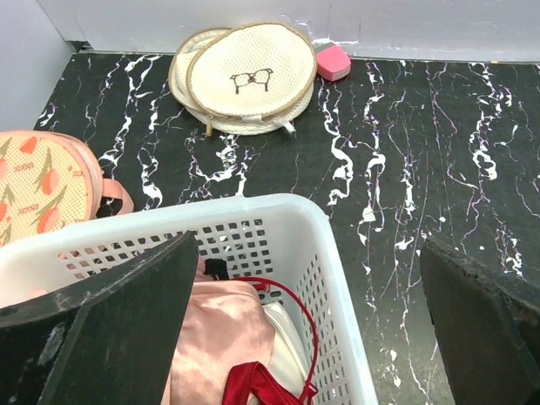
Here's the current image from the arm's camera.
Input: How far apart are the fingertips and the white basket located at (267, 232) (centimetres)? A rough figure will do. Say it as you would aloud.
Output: seventeen centimetres
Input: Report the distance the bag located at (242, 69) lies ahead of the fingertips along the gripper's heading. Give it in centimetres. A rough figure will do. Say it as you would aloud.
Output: thirty-six centimetres
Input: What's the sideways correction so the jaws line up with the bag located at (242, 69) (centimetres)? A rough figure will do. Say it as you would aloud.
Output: nine centimetres left
